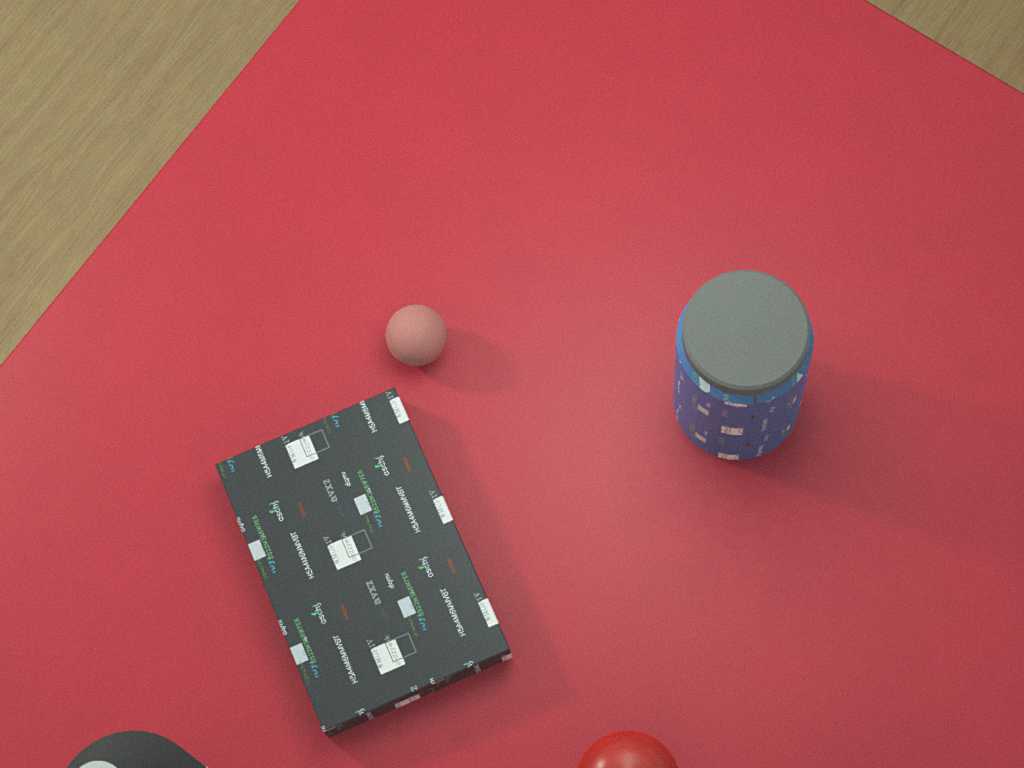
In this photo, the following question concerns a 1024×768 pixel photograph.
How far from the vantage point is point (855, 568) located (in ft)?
4.85

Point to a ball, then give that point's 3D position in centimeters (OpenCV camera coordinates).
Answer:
[416,335], at (-6.6, -3.4, 150.6)

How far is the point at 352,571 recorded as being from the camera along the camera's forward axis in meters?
1.47

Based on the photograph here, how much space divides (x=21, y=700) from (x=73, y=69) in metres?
1.36

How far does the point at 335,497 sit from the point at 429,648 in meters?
0.12

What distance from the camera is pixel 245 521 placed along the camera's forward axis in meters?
1.48

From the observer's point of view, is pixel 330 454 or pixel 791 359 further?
pixel 330 454

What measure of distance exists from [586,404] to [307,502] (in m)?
0.21

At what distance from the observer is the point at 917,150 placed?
5.163 ft

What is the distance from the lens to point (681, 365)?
1.40 meters

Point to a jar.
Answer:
(741, 364)

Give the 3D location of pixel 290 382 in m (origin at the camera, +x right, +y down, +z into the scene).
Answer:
(-0.157, -0.001, 1.544)

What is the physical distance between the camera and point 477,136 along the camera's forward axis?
1596 millimetres

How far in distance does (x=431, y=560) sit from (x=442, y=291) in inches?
8.14

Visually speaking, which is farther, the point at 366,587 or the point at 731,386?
the point at 366,587

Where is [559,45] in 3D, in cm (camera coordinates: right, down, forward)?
(3.5, -25.1, 161.6)

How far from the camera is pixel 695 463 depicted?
1.51 m

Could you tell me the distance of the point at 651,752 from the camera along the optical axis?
4.565ft
